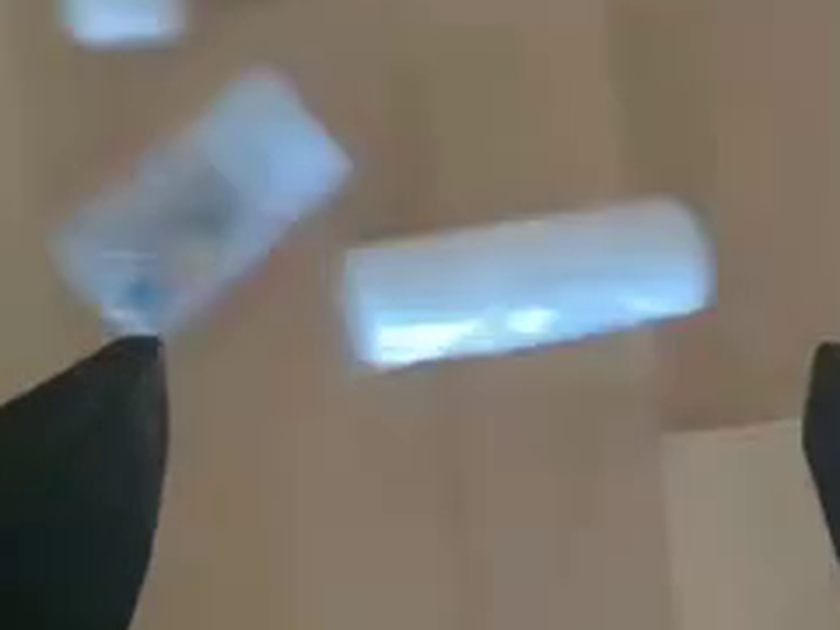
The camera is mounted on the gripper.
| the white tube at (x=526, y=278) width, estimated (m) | 0.028 |
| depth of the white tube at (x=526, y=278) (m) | 0.249 |
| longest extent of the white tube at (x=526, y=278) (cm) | 8.2 |
